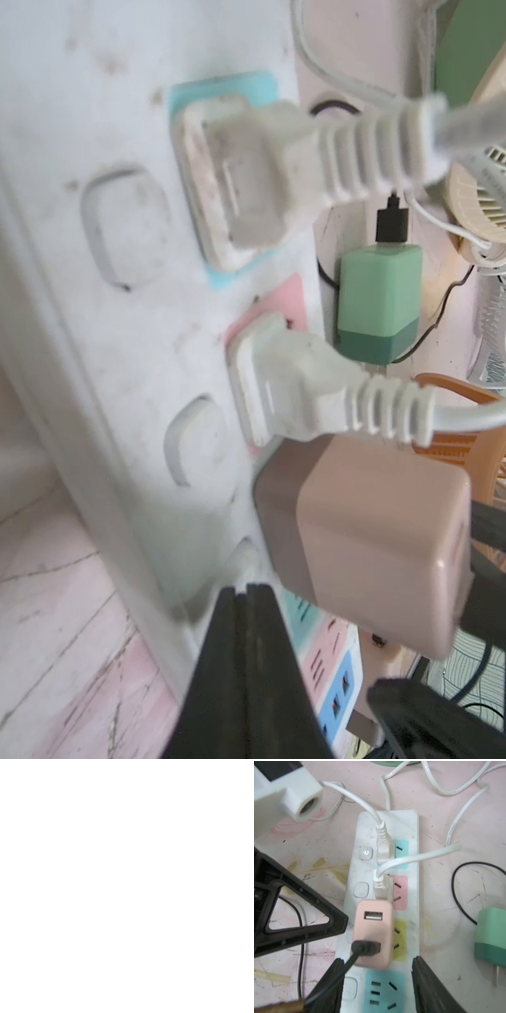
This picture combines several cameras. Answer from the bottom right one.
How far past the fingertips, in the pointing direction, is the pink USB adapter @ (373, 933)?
Around 0.6cm to go.
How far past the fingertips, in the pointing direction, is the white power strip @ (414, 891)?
Around 6.2cm to go.
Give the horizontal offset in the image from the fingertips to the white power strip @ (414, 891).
Estimate: 3.7cm to the right.
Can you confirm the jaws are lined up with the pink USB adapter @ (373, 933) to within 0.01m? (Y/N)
N.
